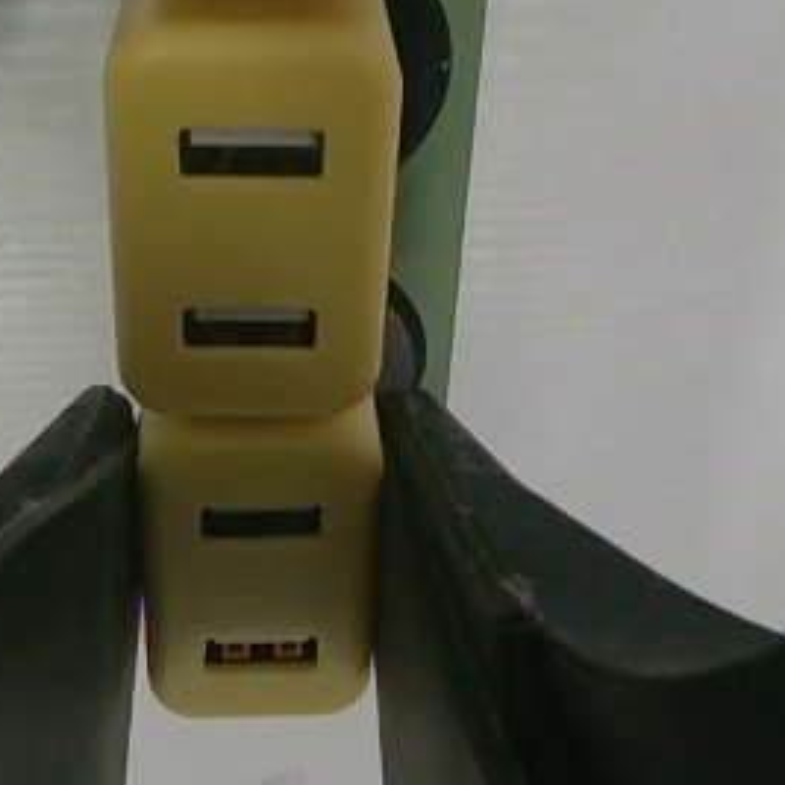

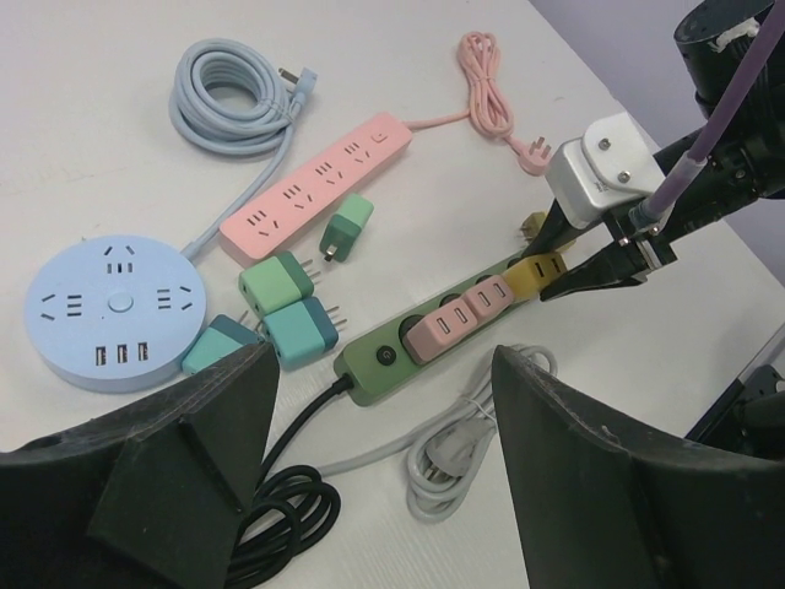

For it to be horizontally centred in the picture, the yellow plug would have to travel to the left.
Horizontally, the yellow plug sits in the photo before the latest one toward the left.
